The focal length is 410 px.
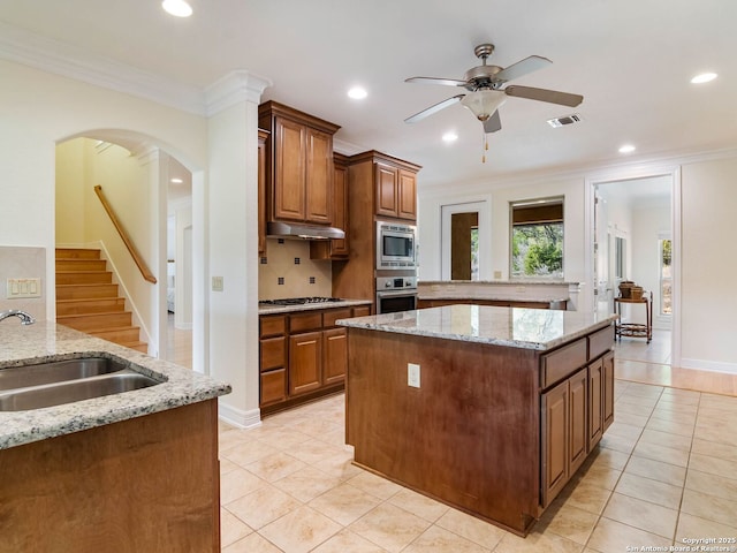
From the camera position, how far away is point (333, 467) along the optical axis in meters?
2.50

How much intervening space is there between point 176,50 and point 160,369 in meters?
2.33

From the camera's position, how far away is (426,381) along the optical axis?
2.14 metres

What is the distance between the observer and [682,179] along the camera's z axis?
4.92 meters

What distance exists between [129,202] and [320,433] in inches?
154

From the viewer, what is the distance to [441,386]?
81.9 inches

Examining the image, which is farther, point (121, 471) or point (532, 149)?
point (532, 149)

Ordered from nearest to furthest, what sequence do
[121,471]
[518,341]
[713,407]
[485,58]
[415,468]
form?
[121,471] < [518,341] < [415,468] < [485,58] < [713,407]

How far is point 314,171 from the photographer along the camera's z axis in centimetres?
373

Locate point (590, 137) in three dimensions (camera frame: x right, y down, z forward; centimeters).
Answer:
(235, -147, 438)

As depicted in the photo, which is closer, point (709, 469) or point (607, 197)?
point (709, 469)

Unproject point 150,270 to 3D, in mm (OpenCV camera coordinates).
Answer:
(-2465, -72, 4672)

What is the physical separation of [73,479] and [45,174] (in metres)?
2.51

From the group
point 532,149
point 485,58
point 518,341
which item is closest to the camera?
point 518,341

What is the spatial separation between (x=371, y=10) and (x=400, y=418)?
2213 mm

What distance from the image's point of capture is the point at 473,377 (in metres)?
1.96

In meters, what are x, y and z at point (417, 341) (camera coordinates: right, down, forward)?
(0.26, 0.34, 2.17)

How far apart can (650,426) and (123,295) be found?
5520mm

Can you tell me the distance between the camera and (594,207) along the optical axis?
18.2 ft

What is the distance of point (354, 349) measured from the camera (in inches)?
97.0

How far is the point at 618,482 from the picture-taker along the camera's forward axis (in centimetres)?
231

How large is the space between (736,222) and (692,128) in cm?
139
